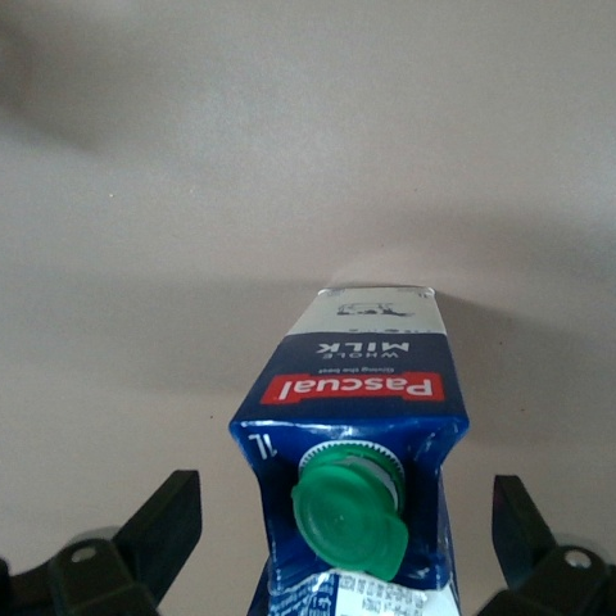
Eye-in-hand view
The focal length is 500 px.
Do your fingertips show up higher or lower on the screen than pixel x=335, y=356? Lower.
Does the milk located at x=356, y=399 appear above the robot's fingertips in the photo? Yes.
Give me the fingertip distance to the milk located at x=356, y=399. 3.6 centimeters.
